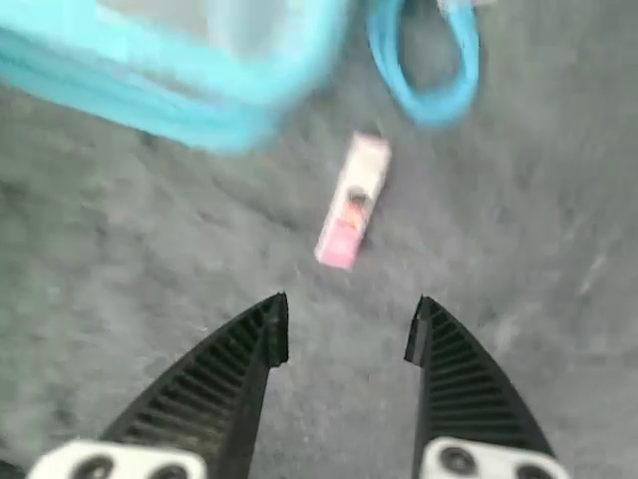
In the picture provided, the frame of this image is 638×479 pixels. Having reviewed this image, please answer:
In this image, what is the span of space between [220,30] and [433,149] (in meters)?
0.105

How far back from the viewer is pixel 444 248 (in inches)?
8.57

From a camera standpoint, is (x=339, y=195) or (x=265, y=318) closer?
(x=265, y=318)

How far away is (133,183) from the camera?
0.203 m

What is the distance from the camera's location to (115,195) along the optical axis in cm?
20.4

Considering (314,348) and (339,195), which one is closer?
(339,195)

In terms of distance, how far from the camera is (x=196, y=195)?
20.6 cm

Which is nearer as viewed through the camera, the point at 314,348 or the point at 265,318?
the point at 265,318

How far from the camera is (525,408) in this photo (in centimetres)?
8.7

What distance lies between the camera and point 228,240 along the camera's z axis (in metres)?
0.212

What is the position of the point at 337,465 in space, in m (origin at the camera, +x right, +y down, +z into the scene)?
(0.005, 0.123, 0.247)

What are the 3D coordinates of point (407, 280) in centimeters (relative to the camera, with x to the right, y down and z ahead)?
(3.9, 2.0, 22.1)

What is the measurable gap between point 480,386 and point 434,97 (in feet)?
0.450

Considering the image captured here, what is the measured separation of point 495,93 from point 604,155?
0.060m

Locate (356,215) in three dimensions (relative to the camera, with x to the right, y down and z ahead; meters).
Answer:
(0.012, -0.011, 0.196)

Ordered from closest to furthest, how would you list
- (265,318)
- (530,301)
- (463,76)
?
1. (265,318)
2. (463,76)
3. (530,301)

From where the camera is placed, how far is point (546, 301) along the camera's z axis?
0.739 feet

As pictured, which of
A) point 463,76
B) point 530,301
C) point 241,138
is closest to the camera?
point 241,138

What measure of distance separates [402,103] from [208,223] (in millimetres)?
103

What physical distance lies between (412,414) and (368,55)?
7.11 inches

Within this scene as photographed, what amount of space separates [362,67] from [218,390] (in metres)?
0.153

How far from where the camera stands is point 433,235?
0.708 feet

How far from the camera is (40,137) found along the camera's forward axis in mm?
196
